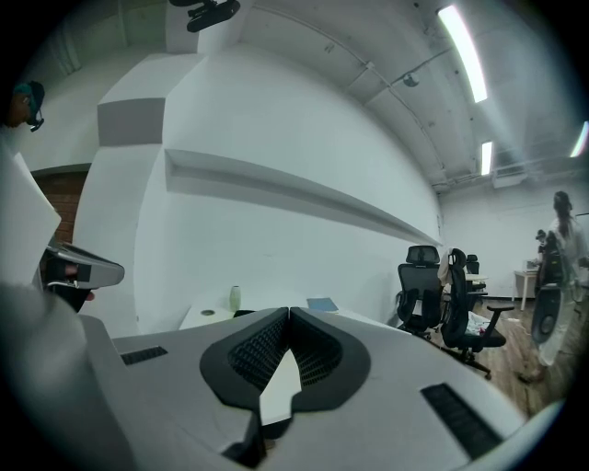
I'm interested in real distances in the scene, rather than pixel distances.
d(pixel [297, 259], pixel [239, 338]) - 763 mm.
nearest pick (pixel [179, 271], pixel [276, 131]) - Pixel [179, 271].
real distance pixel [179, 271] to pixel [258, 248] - 408 mm.
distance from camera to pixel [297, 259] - 817 mm.
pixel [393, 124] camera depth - 1461 mm.
